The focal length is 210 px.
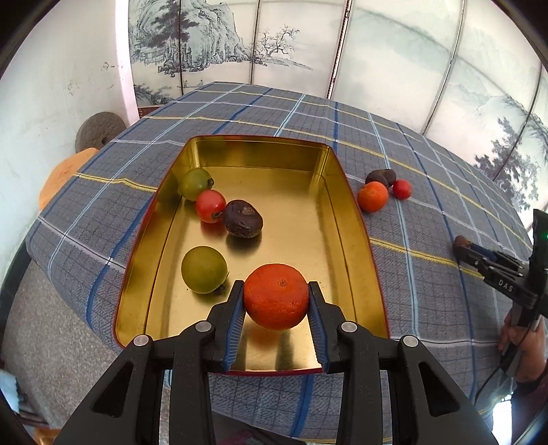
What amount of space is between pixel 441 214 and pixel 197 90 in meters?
0.703

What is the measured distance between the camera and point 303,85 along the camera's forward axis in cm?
82.5

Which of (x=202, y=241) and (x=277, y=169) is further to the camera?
(x=277, y=169)

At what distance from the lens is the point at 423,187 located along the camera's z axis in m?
0.307

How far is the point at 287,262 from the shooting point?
191 millimetres

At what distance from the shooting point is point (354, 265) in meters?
0.174

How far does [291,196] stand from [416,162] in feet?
1.103

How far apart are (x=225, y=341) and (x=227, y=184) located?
0.204 metres

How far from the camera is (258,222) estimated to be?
19.0cm

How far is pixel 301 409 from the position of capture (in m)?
0.114

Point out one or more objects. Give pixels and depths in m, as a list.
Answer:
- orange (276, 296): 0.097 m
- tin (356, 219): 0.174 m

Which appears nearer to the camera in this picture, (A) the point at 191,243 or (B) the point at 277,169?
(A) the point at 191,243

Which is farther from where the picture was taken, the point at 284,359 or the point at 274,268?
the point at 284,359

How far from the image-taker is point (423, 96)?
616mm

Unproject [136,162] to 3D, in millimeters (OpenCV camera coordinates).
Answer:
(-215, -108, 264)

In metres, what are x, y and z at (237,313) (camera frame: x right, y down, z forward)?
(-0.017, 0.036, 0.088)

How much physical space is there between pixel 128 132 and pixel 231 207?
0.360 metres

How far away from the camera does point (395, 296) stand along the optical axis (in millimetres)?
177
